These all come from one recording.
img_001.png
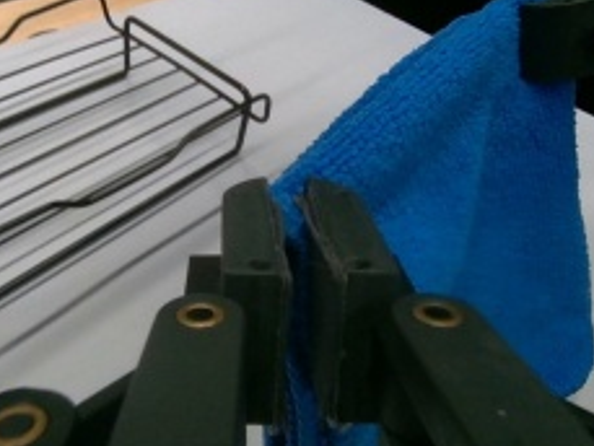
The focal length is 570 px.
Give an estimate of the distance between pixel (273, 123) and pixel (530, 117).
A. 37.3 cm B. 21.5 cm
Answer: B
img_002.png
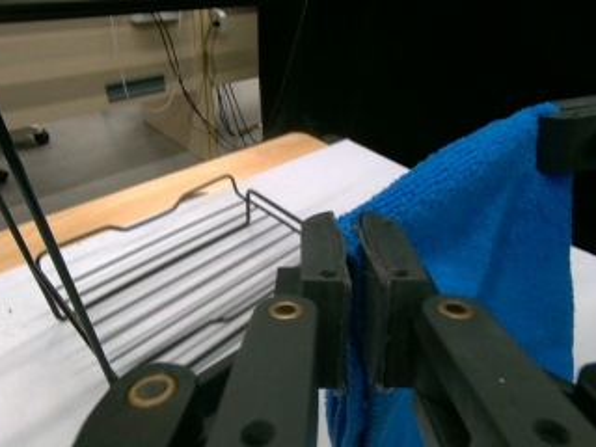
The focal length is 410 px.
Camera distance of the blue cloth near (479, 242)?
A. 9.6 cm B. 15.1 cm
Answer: B
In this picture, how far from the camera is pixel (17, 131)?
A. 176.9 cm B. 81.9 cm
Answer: A
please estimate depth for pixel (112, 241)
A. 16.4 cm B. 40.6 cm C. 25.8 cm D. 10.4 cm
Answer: B
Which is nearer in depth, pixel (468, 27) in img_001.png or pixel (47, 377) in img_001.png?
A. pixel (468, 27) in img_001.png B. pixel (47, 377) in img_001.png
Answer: A
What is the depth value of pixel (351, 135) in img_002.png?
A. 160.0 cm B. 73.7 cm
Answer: A
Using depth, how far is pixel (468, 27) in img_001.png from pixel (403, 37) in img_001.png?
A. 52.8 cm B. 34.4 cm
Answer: B
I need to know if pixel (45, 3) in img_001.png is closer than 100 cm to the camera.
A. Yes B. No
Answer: A
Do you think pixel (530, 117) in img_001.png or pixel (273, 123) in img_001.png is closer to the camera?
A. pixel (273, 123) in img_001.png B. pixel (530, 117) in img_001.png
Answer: B
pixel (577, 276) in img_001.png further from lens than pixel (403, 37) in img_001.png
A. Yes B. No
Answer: B
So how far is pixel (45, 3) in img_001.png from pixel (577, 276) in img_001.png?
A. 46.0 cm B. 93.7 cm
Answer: A
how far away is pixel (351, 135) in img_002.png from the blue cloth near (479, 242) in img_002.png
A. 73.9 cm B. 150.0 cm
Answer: B
